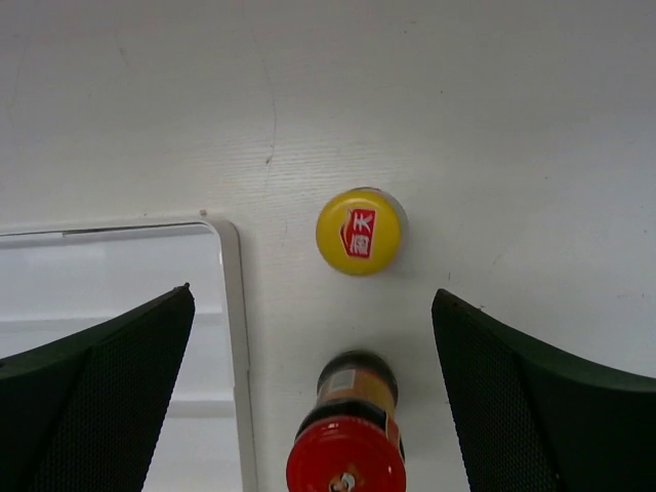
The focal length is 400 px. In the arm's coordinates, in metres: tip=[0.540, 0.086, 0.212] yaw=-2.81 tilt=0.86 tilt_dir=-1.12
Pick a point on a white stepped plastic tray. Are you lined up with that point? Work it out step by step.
White stepped plastic tray: at (78, 277)
Going straight down, the gripper lands at: (352, 264)
Offset right in the image ≈ -0.253 m
Offset up in the image ≈ -0.016 m
Image right, in the arm's axes = (cos(yaw), sin(yaw)) = (cos(-2.81), sin(-2.81)) = (-0.946, -0.326)
Image up, in the arm's axes = (-sin(yaw), cos(yaw)) = (0.326, -0.946)
Move = offset right * image right + offset up * image up = -0.253 * (-0.946, -0.326) + (-0.016) * (0.326, -0.946) = (0.234, 0.098) m
Goal = tip + move = (0.540, 0.086) + (0.234, 0.098) = (0.774, 0.184) m
Distance to move = sqrt(0.234^2 + 0.098^2) = 0.254 m
Lined up (within 0.02 m)? 0.254 >= 0.02, so no
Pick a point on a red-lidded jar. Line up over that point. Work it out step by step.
Red-lidded jar: at (346, 450)
Going straight down, the gripper lands at: (352, 264)
Offset right in the image ≈ 0.007 m
Offset up in the image ≈ -0.092 m
Image right, in the arm's axes = (cos(yaw), sin(yaw)) = (cos(-2.81), sin(-2.81)) = (-0.946, -0.326)
Image up, in the arm's axes = (-sin(yaw), cos(yaw)) = (0.326, -0.946)
Move = offset right * image right + offset up * image up = 0.007 * (-0.946, -0.326) + (-0.092) * (0.326, -0.946) = (-0.037, 0.085) m
Goal = tip + move = (0.540, 0.086) + (-0.037, 0.085) = (0.503, 0.171) m
Distance to move = sqrt((-0.037)^2 + 0.085^2) = 0.093 m
Already lined up (within 0.02 m)? 0.093 >= 0.02, so no
